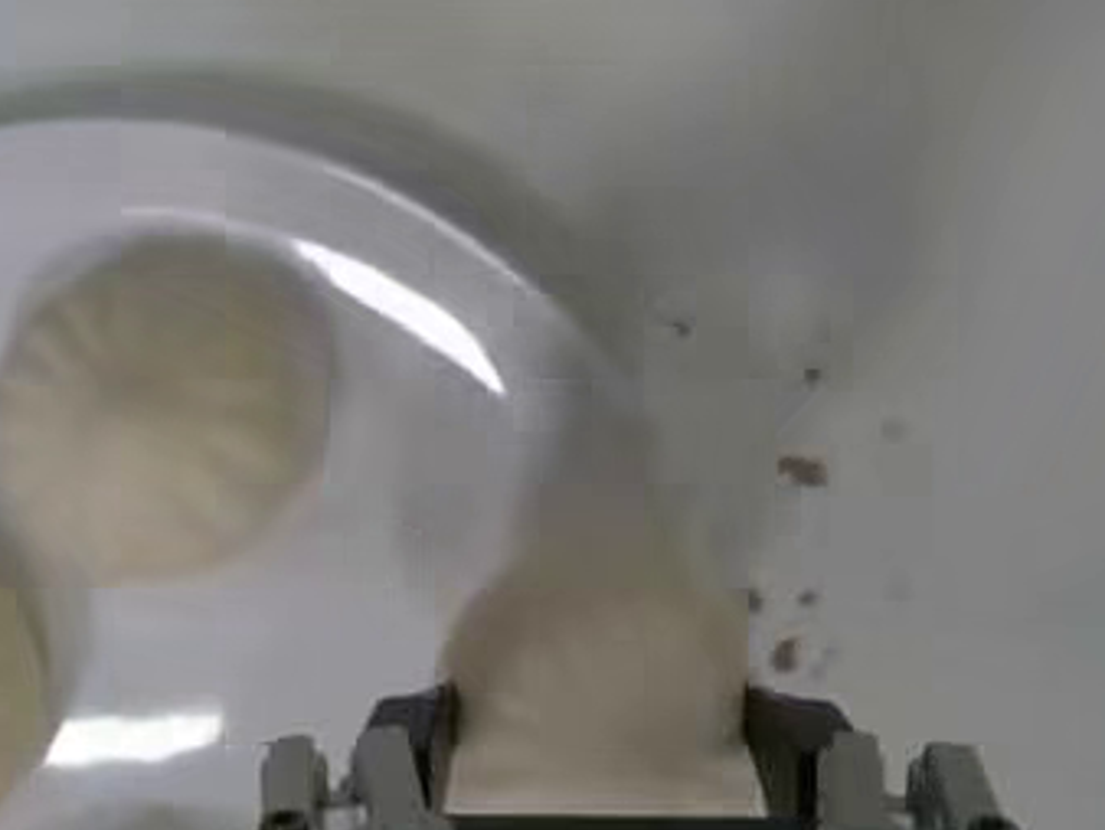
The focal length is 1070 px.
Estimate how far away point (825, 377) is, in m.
0.372
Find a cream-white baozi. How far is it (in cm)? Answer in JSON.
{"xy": [158, 400], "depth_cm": 31.8}
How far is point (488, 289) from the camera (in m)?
0.332
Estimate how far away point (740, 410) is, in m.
0.366
